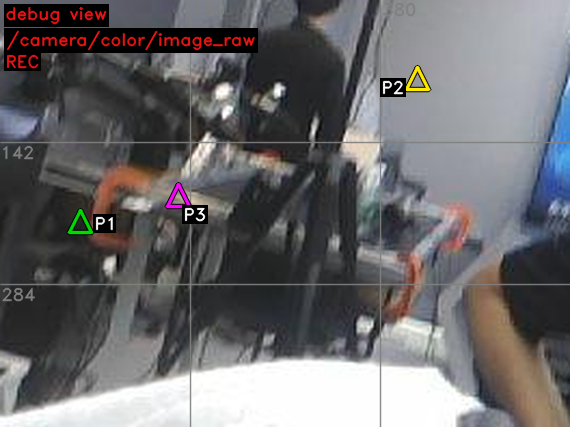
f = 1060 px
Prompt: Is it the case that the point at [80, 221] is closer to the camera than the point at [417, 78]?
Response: Yep.

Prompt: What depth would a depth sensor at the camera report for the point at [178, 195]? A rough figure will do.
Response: Approximately 9 ft.

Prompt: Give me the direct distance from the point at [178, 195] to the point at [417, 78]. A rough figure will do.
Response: Approximately 8 ft.

